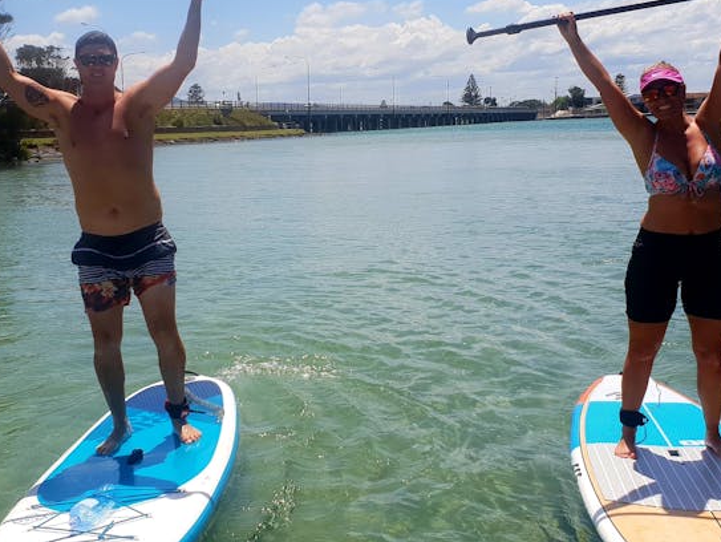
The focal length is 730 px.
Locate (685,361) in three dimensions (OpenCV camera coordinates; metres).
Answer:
(3.76, 1.05, 8.36)

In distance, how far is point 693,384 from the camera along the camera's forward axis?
7672 millimetres

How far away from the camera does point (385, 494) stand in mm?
5631

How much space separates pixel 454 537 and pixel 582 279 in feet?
27.6

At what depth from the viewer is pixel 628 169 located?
124 feet

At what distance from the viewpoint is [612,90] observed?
4798 mm

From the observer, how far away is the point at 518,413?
23.1 feet

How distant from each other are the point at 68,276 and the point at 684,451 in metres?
12.1

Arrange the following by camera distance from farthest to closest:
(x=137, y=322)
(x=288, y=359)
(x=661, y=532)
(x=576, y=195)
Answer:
(x=576, y=195) > (x=137, y=322) > (x=288, y=359) > (x=661, y=532)

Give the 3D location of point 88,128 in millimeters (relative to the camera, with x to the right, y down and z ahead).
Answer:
(-1853, -972, 4989)

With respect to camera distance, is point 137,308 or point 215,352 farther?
point 137,308

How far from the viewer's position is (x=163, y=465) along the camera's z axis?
5098 millimetres

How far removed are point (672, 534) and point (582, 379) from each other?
3.78m

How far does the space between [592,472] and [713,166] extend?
2.17 m

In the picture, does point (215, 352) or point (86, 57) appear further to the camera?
point (215, 352)

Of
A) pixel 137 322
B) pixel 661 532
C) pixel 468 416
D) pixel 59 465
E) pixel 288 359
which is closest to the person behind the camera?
pixel 661 532

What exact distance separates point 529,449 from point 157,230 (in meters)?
3.60

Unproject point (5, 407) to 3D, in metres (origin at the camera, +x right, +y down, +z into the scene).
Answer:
(-3.68, 1.41, 7.62)

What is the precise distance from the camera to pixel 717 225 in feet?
15.6

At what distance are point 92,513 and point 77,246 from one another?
196 cm

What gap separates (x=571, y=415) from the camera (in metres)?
6.39

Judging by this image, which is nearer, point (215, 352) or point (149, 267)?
point (149, 267)

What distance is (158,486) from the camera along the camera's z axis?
4789mm
